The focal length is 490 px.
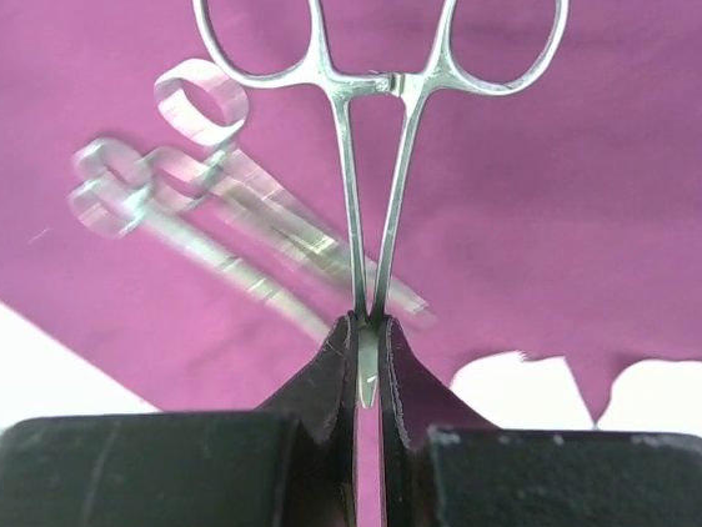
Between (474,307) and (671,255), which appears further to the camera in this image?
(474,307)

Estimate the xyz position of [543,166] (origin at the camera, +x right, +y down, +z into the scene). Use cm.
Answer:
(6.0, -3.0, 14.9)

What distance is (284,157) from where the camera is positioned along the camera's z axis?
0.178 m

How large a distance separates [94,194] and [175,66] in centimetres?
8.6

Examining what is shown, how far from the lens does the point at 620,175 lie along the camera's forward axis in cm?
14.3

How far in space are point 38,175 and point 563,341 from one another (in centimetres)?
24.1

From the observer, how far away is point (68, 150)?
0.692ft

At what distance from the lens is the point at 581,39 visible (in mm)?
124

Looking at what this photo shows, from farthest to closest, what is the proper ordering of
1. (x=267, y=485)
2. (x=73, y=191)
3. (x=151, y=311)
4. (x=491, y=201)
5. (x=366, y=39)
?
(x=151, y=311) → (x=73, y=191) → (x=491, y=201) → (x=366, y=39) → (x=267, y=485)

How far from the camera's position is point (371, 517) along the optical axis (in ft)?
1.196

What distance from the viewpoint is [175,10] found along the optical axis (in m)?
0.155

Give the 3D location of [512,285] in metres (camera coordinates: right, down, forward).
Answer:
(0.061, 0.008, 0.182)

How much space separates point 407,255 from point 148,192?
113 millimetres

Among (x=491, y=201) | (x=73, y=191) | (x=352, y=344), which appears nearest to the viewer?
(x=352, y=344)

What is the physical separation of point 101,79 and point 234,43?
0.195 ft

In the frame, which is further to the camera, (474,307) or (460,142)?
(474,307)

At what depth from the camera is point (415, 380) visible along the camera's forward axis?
0.093m

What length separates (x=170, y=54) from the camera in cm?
16.5

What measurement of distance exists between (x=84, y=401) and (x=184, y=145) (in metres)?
0.296

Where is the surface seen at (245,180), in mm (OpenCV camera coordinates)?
(-40, -32, 191)

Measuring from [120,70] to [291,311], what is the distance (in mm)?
120

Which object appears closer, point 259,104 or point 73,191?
point 259,104

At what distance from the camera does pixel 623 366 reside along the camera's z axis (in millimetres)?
191
